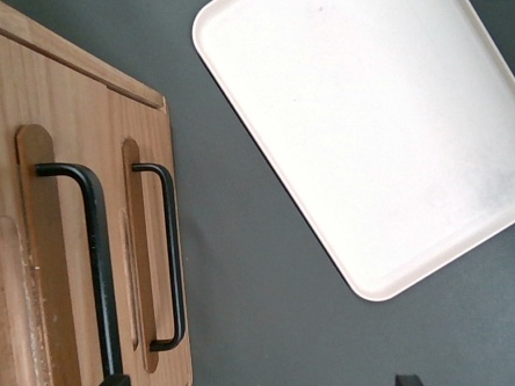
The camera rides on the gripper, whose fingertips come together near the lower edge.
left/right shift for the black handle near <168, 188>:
Left 93 millimeters.
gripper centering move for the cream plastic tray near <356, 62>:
Right 84 millimeters, then up 192 millimeters.
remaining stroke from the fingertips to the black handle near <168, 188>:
237 millimeters.
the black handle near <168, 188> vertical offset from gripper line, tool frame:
Up 59 millimeters.
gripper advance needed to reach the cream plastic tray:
359 millimeters.
